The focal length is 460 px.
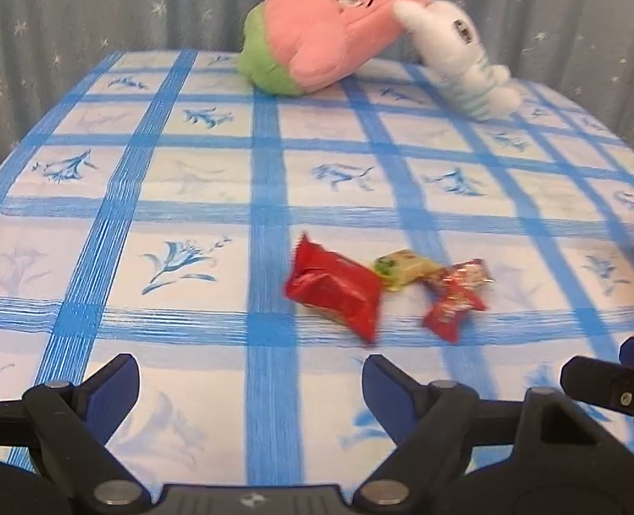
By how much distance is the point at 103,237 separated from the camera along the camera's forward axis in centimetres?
28.9

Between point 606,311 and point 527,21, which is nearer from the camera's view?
point 606,311

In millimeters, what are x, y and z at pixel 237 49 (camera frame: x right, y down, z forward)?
(-122, -339, 683)

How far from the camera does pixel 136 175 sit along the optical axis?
13.70 inches

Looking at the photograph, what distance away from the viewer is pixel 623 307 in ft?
1.00

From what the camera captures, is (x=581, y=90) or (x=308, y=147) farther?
(x=581, y=90)

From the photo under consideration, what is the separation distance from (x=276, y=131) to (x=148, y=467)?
33.5 cm

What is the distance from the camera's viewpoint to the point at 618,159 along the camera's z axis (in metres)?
0.52

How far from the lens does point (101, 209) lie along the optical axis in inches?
12.22

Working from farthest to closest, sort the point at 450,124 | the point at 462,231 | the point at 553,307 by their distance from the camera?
the point at 450,124
the point at 462,231
the point at 553,307

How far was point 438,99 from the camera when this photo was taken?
1.846ft

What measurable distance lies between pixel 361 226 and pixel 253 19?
297 millimetres

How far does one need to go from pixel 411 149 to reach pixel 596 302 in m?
0.23

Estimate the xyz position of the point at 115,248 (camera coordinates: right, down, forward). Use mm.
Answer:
(-133, -6, 283)

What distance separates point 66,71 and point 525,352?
77.8 centimetres

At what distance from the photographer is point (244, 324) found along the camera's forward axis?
25.4cm

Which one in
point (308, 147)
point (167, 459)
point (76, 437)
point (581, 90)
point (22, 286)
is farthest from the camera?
point (581, 90)

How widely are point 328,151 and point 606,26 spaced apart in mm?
738

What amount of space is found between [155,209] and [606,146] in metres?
0.60

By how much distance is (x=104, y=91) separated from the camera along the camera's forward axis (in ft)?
1.57

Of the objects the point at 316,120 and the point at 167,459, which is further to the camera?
the point at 316,120

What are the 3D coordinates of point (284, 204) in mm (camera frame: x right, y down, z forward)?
(-24, -39, 340)

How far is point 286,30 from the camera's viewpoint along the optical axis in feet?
1.43
